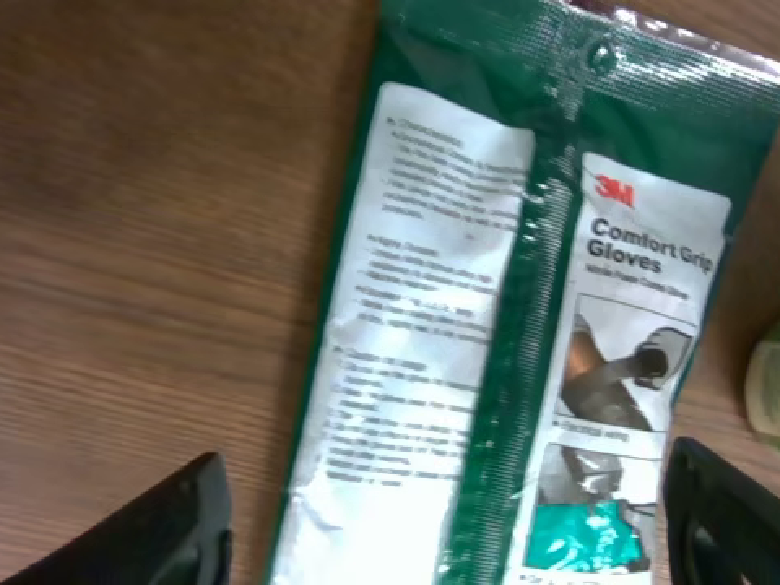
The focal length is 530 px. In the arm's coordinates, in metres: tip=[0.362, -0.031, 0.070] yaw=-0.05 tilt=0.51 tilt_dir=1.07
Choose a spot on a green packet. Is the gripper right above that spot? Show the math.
Green packet: pixel (569, 127)
Going straight down, the gripper lands at: (380, 403)
Error right in the image ≈ 0.062 m
Error up in the image ≈ 0.088 m
Image right, in the arm's axes = (cos(yaw), sin(yaw)) = (cos(-0.05), sin(-0.05)) = (0.999, -0.050)
Image up, in the arm's axes = (-sin(yaw), cos(yaw)) = (0.050, 0.999)
Move = error right · image right + error up · image up = 0.062 · (0.999, -0.050) + 0.088 · (0.050, 0.999) = (0.066, 0.085) m
New position = tip + move = (0.362, -0.031) + (0.066, 0.085) = (0.428, 0.054) m
Distance to move = √(0.066² + 0.085²) = 0.108 m
Lined up (within 0.02 m)? 0.108 ≥ 0.02, so no
